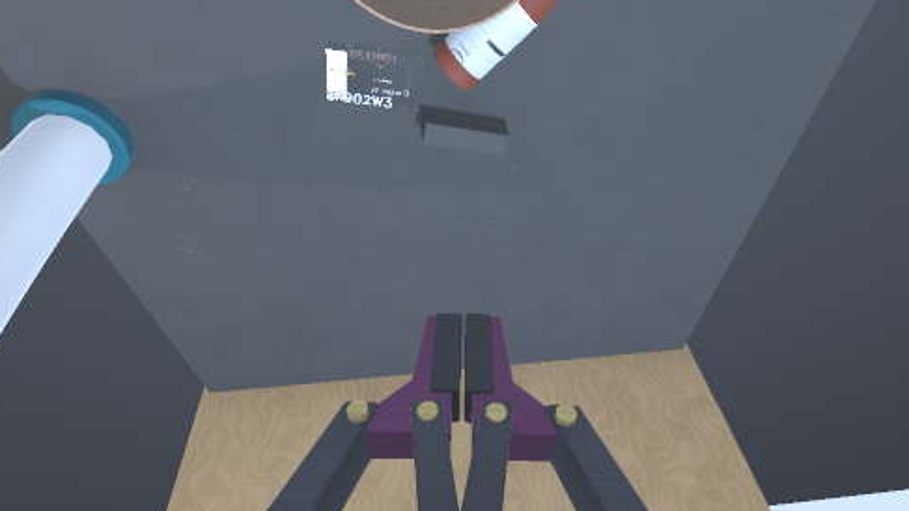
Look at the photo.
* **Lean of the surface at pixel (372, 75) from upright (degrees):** 90
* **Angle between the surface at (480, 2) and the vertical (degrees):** 3
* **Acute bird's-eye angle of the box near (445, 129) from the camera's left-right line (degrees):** 12
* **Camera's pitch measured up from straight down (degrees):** 45
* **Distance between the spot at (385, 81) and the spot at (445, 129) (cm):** 7
